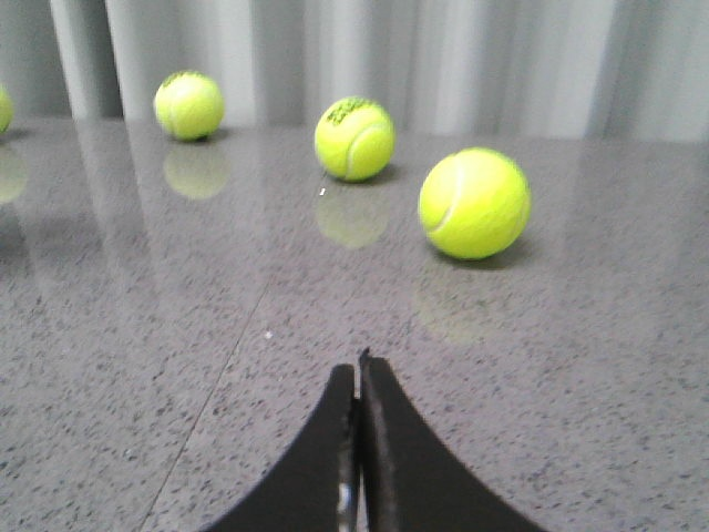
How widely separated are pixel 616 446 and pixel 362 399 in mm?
148

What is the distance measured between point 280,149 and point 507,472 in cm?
44.8

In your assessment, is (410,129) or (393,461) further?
(410,129)

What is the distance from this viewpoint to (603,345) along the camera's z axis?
0.845 feet

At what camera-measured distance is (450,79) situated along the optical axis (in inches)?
23.59

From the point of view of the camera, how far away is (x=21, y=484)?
0.186 meters

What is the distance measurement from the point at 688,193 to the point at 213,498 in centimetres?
43.0

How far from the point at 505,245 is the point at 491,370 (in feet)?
0.338

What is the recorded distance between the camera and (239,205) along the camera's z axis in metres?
0.423

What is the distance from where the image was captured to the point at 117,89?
2.202 feet

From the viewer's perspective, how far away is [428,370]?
0.240m

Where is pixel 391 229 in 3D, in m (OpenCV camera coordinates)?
(0.023, -0.017, 0.379)

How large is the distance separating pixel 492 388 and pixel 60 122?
2.175 ft

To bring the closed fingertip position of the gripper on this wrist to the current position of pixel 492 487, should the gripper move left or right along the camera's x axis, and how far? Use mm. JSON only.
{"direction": "right", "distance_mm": 45}

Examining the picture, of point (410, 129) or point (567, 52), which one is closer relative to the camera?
point (567, 52)

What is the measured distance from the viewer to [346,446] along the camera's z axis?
8.1 centimetres

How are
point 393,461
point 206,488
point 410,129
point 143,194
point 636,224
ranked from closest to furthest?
point 393,461 < point 206,488 < point 636,224 < point 143,194 < point 410,129

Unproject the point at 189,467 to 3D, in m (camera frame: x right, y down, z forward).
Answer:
(-0.059, 0.075, 0.193)

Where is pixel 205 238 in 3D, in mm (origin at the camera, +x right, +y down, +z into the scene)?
(-104, -11, 368)

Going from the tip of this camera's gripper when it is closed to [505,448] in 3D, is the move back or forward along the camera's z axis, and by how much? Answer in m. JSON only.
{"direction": "forward", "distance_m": 0.083}

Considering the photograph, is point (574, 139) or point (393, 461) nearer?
point (393, 461)

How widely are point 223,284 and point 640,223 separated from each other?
0.292 meters

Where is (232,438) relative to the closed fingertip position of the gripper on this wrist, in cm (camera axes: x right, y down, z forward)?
(-4.8, 3.7, 8.8)

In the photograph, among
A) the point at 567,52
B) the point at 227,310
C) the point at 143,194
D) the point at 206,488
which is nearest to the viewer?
the point at 206,488

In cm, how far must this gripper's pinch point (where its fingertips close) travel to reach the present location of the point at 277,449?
9.7

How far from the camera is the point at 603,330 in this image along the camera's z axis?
268 millimetres

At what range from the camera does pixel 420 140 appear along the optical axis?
0.609 meters
